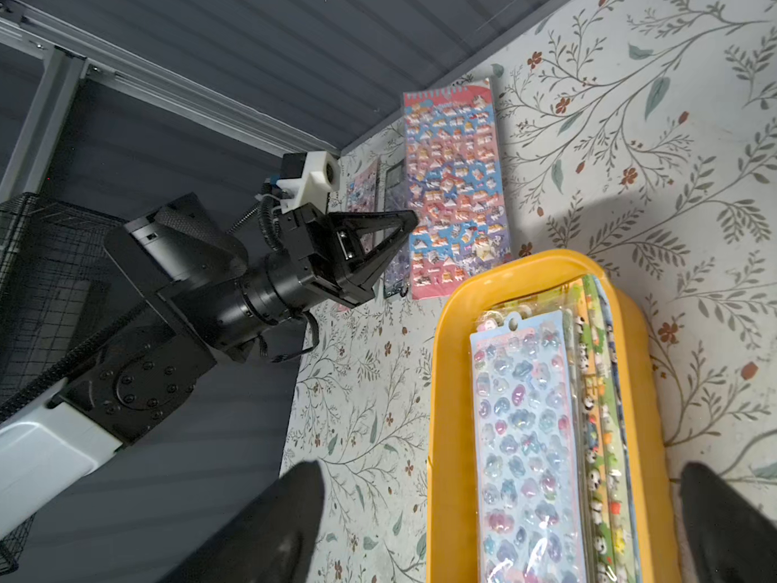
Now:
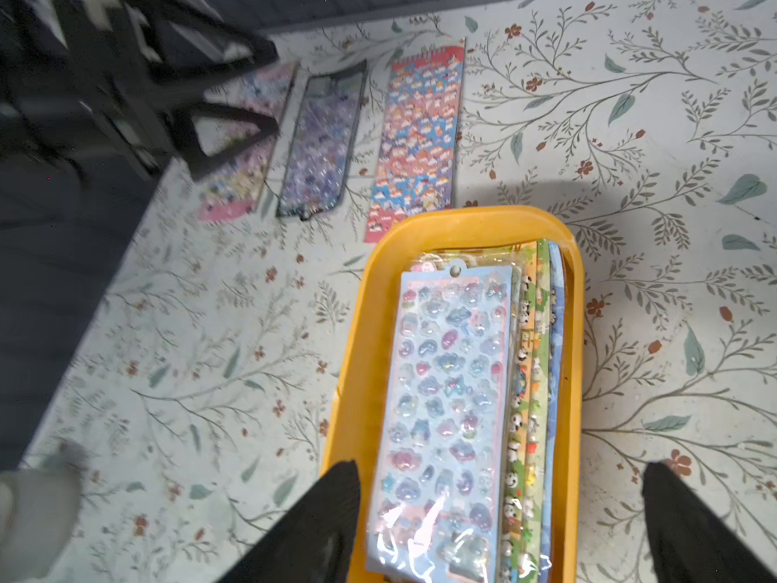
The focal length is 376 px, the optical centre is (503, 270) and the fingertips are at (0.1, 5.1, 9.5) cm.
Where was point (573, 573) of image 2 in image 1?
out of view
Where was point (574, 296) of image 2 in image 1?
[620, 334]
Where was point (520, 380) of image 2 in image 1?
[591, 432]
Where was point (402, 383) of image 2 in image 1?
[486, 443]
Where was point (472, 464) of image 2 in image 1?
[557, 528]
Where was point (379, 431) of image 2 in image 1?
[474, 492]
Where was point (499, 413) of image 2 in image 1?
[573, 471]
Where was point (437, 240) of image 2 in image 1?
[494, 296]
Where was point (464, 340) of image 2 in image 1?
[531, 395]
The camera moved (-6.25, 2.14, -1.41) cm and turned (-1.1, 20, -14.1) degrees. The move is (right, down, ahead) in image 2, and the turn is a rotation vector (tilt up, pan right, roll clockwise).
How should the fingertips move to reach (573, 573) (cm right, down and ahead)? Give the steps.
Same point in image 1: out of view, so can't triangulate
Depth ≈ 17.9 cm
Right of the camera ≈ 3.4 cm
Down from the camera ≈ 13.5 cm
From the fingertips = (right, down, depth) − fingertips = (3.4, 13.5, 17.9) − (0.1, 5.1, 9.5) = (3.3, 8.4, 8.4) cm
Between the fingers? no
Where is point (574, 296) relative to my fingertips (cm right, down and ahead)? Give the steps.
Same point in image 1: (620, 334)
Lens distortion: small
With the camera's turn undone = (620, 334) rotated by (1.1, -20, 14.1) degrees = (469, 334)
Disparity in x = 469 − 574 = -105 px
Pixels from centre = 469 − 503 = -34 px
Depth = (focal length × move right − pixels from centre × move ahead) / disparity = (376 × (-6.25) − (-34) × (-1.41)) / (-105) = (-2350 − 47.94) / (-105) = -2397.94 / (-105) = 22.8 cm
Right of the camera = (x − centre x) × depth / focal length = (574 − 503) × 22.8 / 376 = 4.3 cm
Down from the camera = (y − centre y) × depth / focal length = (296 − 270) × 22.8 / 376 = 1.6 cm
From the fingertips = (right, down, depth) − fingertips = (4.3, 1.6, 22.8) − (0.1, 5.1, 9.5) = (4.2, -3.5, 13.3) cm
Between the fingers? no
